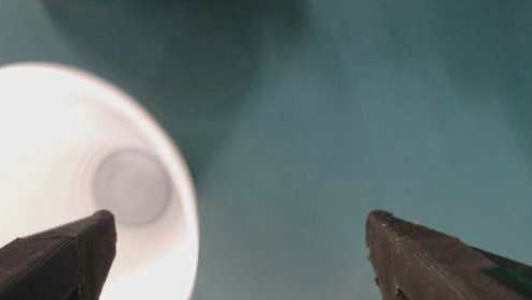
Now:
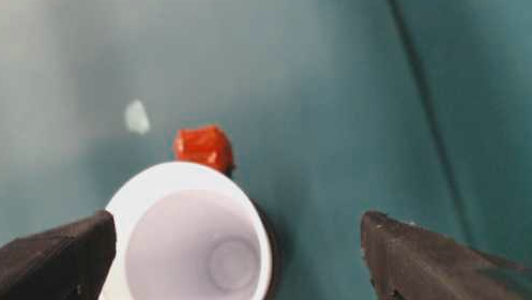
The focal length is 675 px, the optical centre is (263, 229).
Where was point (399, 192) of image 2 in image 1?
out of view
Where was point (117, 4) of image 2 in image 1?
out of view
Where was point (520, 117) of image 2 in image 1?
out of view
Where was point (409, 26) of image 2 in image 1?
out of view
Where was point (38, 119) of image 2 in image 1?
out of view
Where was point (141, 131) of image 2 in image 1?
out of view
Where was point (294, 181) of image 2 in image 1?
out of view
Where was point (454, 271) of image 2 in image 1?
on the gripper
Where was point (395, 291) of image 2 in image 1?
on the gripper
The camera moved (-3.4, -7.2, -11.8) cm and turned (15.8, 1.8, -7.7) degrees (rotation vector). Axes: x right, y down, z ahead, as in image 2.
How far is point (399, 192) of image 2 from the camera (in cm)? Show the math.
Same point in image 1: out of view, so can't triangulate
Depth ~ 35.5 cm
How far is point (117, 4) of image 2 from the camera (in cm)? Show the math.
Same point in image 1: out of view, so can't triangulate
Depth ~ 36.9 cm
